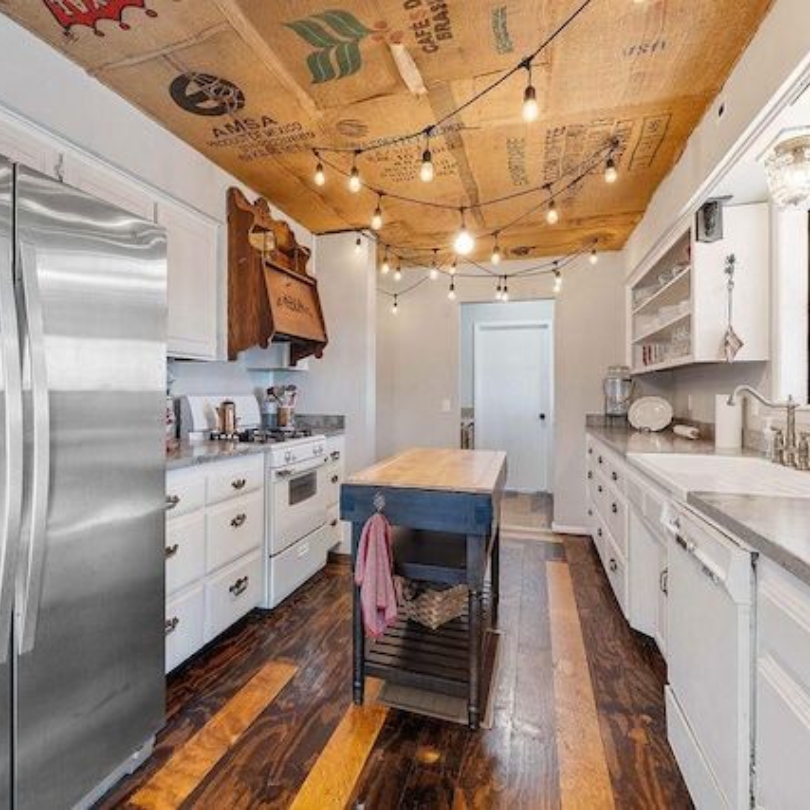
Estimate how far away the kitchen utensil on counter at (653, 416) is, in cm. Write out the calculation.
Edges: (626, 413), (673, 413)
True size ~ 33.7 cm
Size in the image = 673 - 626 = 47 px
Focal length ~ 530 px
Depth = focal length * true size / size in the image = 530 * 33.7 / 47 = 380.0 cm
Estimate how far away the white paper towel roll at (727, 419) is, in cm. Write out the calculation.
Edges: (728, 394), (727, 451)
True size ~ 29.3 cm
Size in the image = sqrt((728 - 727)**2 + (451 - 394)**2) = 57 px
Depth = focal length * true size / size in the image = 530 * 29.3 / 57 = 272.4 cm
